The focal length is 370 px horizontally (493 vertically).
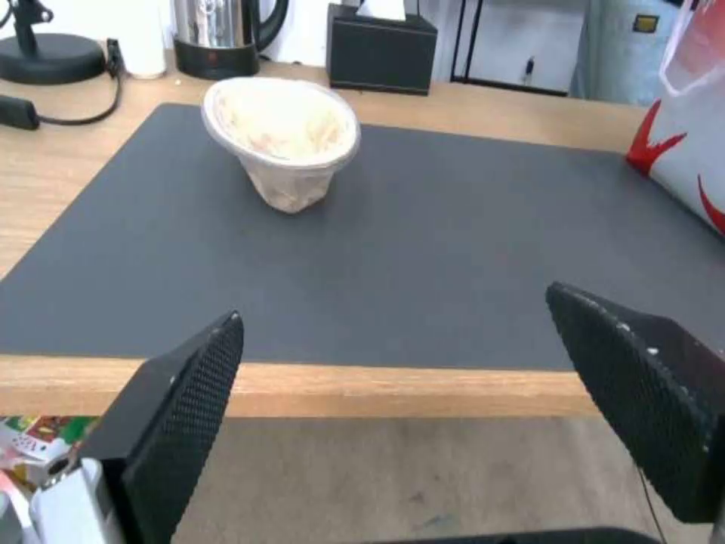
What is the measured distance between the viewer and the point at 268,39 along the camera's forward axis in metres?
0.692

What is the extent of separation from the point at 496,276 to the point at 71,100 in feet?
1.944

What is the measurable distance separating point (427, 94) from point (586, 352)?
2.260 ft

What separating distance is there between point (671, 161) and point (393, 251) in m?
0.454

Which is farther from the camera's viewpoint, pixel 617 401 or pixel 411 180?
pixel 411 180

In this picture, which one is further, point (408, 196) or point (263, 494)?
point (263, 494)

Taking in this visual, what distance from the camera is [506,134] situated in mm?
616

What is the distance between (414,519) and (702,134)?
2.780 feet

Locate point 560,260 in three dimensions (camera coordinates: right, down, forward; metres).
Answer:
(0.207, -0.012, 0.381)

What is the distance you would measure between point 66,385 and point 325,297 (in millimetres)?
175

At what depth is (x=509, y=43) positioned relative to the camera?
257.0 cm

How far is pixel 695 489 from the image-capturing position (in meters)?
0.069

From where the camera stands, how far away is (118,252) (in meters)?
0.308

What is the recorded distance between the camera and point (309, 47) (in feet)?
2.527

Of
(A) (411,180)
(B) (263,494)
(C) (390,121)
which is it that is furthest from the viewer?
(B) (263,494)

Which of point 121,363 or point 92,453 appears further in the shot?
point 121,363

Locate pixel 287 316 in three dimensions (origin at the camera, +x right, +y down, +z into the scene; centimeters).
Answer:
(-5.8, 2.4, 28.2)

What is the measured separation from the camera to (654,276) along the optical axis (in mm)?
374

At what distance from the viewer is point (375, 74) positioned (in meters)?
0.695

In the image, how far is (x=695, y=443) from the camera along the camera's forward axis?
0.068 meters

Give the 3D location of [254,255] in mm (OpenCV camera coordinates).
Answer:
(-96, -14, 329)

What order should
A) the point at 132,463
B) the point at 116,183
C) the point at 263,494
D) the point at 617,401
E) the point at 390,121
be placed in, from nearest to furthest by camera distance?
the point at 132,463, the point at 617,401, the point at 116,183, the point at 390,121, the point at 263,494

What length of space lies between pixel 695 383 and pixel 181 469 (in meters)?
0.105
